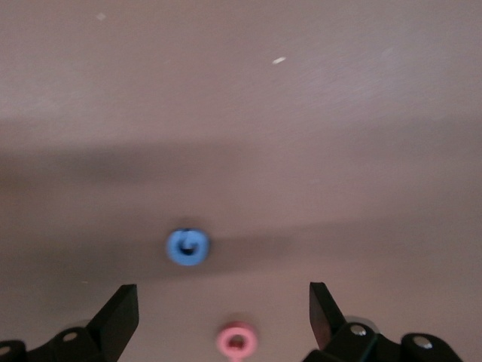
Check whether the width of the blue letter at (187, 246) is under 8 cm. yep
Report the depth value at the red letter at (236, 342). 26.4 cm
